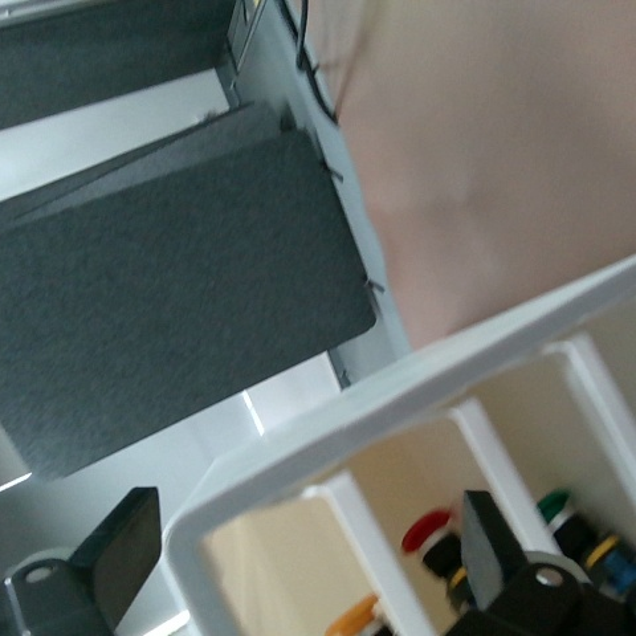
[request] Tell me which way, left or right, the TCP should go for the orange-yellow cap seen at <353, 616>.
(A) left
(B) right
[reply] (B)
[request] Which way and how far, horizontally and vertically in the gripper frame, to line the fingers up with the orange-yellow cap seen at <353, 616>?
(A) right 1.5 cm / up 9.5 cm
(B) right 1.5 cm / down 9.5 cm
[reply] (B)
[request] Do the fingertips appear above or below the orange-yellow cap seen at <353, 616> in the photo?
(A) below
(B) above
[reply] (B)
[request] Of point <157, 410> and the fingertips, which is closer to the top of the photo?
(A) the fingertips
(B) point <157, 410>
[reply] (B)
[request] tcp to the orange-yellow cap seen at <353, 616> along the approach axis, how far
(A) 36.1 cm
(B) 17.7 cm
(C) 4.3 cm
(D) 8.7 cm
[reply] (D)
